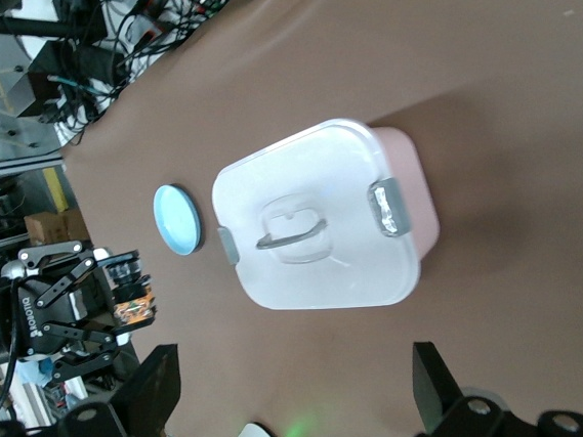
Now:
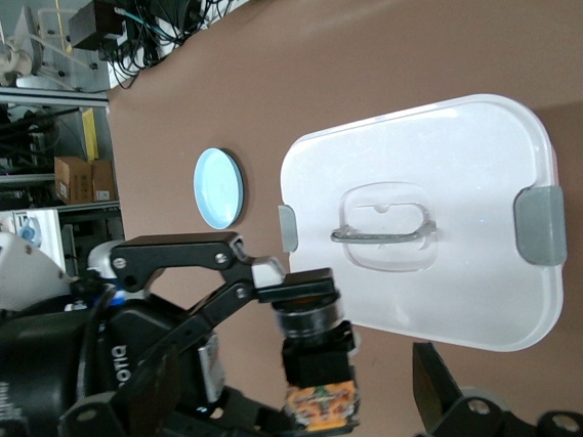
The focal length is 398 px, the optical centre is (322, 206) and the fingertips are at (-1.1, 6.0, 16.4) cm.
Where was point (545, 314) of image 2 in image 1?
[407, 271]
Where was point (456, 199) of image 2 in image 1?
[334, 199]
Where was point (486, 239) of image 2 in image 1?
[359, 225]
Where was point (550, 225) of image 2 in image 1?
[392, 207]
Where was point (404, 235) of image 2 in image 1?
[307, 233]
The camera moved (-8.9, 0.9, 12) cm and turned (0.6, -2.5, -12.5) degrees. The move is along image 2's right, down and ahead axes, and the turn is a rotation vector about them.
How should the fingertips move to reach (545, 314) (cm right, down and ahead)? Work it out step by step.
Match in image 1: (407, 271)
Lens distortion: small
Without the rotation = (407, 271) rotated by (-0.6, 2.5, 12.5) degrees = (409, 295)
Disparity in x = 409 - 545 = -136 px
Pixels from centre = 409 - 322 = 87 px
Depth = (focal length * move right - pixels from centre * move ahead) / disparity = (398 * (-8.9) - 87 * 12) / (-136) = (-3542.2 - 1044) / (-136) = -4586.2 / (-136) = 33.7 cm
Right of the camera: about 19.1 cm
Down from the camera: about 9.3 cm
From the fingertips = (right, down, depth) - fingertips = (19.1, 9.3, 33.7) - (-1.1, 6.0, 16.4) = (20.2, 3.3, 17.3) cm
Would the fingertips close on that exact spot? no
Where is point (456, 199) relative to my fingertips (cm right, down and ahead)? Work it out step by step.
Match in image 1: (334, 199)
Lens distortion: small
Without the rotation = (334, 199) rotated by (-0.6, 2.5, 12.5) degrees = (352, 208)
Disparity in x = 352 - 456 = -104 px
Pixels from centre = 352 - 322 = 30 px
Depth = (focal length * move right - pixels from centre * move ahead) / disparity = (398 * (-8.9) - 30 * 12) / (-104) = (-3542.2 - 360) / (-104) = -3902.2 / (-104) = 37.5 cm
Right of the camera = (x - centre x) * depth / focal length = (456 - 322) * 37.5 / 398 = 12.6 cm
Down from the camera = (y - centre y) * depth / focal length = (199 - 206) * 37.5 / 398 = -0.7 cm
From the fingertips = (right, down, depth) - fingertips = (12.6, -0.7, 37.5) - (-1.1, 6.0, 16.4) = (13.7, -6.7, 21.1) cm
Would the fingertips close on that exact spot? no
